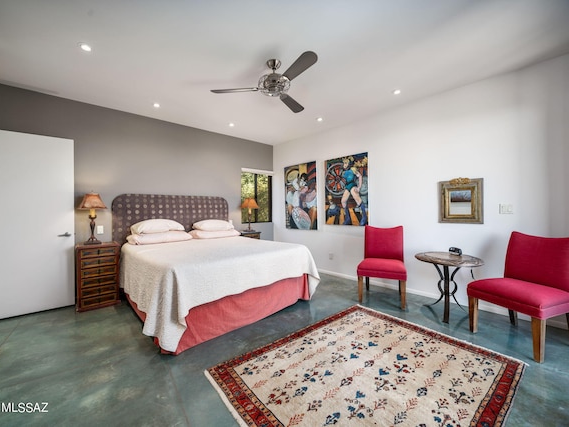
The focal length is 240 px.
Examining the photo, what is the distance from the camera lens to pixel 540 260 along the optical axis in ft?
7.88

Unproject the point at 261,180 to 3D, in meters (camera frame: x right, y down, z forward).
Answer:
(-0.56, -0.80, 5.81)

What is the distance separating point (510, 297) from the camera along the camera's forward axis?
2155mm

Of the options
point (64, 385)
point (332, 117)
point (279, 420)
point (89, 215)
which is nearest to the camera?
point (279, 420)

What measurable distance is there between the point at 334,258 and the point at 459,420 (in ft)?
10.6

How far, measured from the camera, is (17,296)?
2817mm

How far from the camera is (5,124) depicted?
2940 mm

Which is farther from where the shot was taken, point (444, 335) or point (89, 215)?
point (89, 215)

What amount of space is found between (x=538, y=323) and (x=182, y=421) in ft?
9.05

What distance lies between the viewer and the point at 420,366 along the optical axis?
1.92m

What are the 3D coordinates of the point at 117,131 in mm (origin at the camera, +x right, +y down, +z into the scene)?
(-2616, -1282, 3719)

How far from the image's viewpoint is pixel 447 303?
2.67m

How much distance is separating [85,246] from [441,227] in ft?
15.6

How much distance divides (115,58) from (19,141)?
165 centimetres

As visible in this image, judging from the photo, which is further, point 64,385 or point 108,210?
point 108,210

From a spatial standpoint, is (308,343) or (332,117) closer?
(308,343)

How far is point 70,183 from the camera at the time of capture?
3145 mm

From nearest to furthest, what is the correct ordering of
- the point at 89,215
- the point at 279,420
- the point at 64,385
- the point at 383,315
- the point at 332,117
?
1. the point at 279,420
2. the point at 64,385
3. the point at 383,315
4. the point at 89,215
5. the point at 332,117

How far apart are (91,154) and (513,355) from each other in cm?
541

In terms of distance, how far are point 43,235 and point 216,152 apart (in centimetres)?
293

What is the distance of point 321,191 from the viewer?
479cm

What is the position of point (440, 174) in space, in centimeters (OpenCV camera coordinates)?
(215, -54, 335)

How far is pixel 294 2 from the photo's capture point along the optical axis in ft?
6.01
